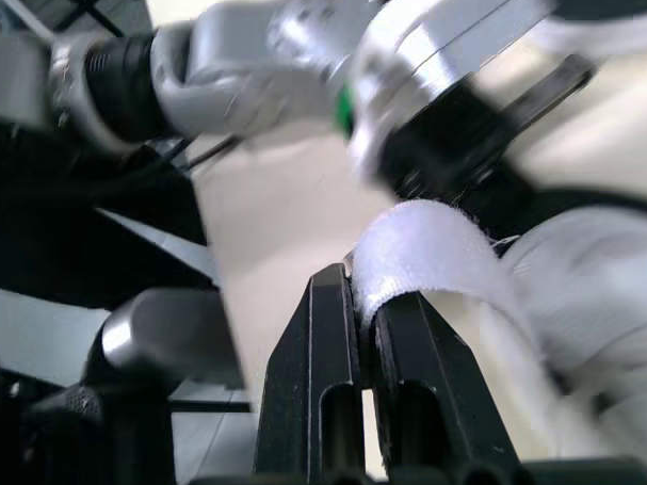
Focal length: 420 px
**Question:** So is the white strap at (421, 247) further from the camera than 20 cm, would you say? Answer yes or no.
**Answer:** no

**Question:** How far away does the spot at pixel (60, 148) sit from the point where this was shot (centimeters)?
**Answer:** about 23.7 cm

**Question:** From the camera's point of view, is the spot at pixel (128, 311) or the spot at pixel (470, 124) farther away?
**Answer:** the spot at pixel (128, 311)

